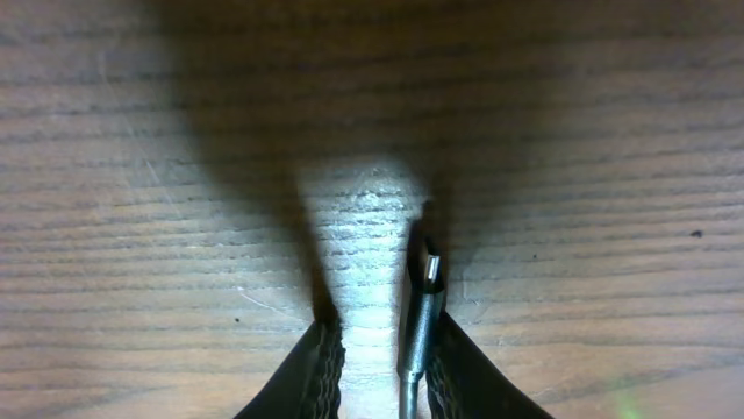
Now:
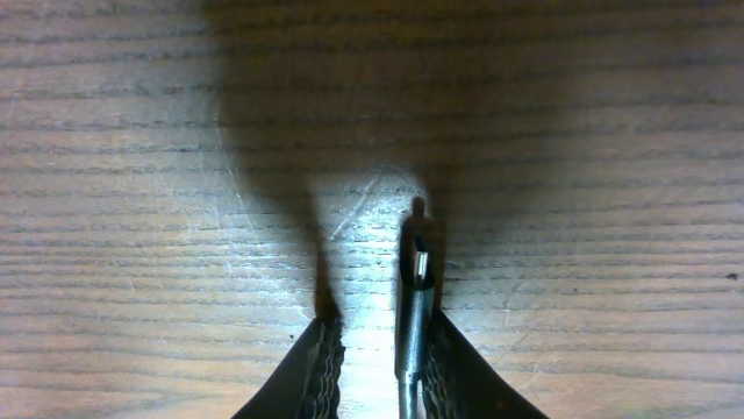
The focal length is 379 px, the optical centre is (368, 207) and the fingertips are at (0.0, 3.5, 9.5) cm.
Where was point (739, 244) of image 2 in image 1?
[704, 199]
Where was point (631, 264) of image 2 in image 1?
[593, 226]
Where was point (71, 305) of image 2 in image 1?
out of view
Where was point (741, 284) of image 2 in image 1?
[705, 242]
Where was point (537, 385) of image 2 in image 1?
[504, 359]
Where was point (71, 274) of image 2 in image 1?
out of view
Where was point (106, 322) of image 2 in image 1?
[30, 316]
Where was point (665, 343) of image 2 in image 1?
[631, 308]
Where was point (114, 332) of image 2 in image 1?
[42, 326]
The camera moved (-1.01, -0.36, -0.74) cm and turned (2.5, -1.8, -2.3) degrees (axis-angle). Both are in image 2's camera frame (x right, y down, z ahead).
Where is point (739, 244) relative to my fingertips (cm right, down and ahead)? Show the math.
In image 1: (704, 199)
Lens distortion: small, but the shift is too small to rely on once the turn is undone
Depth by eye ≈ 7.8 cm
Right of the camera = (x − centre x) × depth / focal length = (739 − 368) × 7.8 / 379 = 7.6 cm
Down from the camera = (y − centre y) × depth / focal length = (244 − 207) × 7.8 / 379 = 0.8 cm
Offset = (right, down, depth) − fingertips = (7.6, 0.8, 7.8) − (0.0, 3.5, 9.5) = (7.6, -2.7, -1.7) cm
Would the fingertips close on that exact spot? no
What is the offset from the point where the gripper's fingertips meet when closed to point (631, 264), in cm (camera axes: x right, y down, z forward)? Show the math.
In image 1: (593, 226)
Lens distortion: small, but the shift is too small to rely on once the turn is undone
Depth by eye ≈ 8.2 cm
Right of the camera = (x − centre x) × depth / focal length = (631 − 368) × 8.2 / 379 = 5.7 cm
Down from the camera = (y − centre y) × depth / focal length = (264 − 207) × 8.2 / 379 = 1.2 cm
Offset = (right, down, depth) − fingertips = (5.7, 1.2, 8.2) − (0.0, 3.5, 9.5) = (5.7, -2.3, -1.3) cm
Would the fingertips close on that exact spot? no
